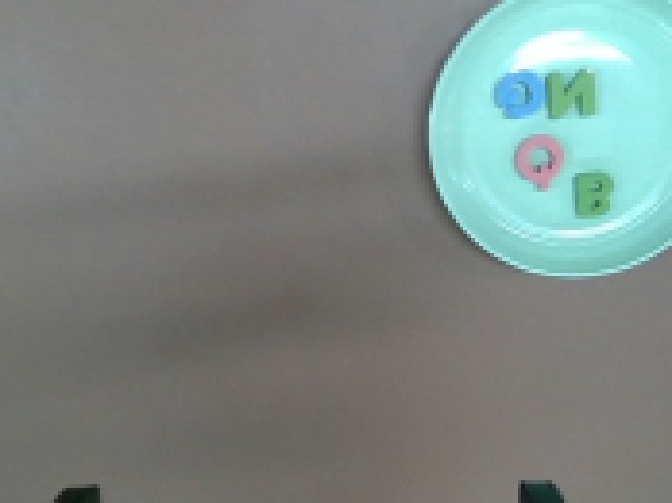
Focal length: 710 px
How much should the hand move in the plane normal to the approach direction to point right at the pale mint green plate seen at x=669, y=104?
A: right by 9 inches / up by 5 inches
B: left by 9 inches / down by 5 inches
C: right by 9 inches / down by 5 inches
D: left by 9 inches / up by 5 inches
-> A
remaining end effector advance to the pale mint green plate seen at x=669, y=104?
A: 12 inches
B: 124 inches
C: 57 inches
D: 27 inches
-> A
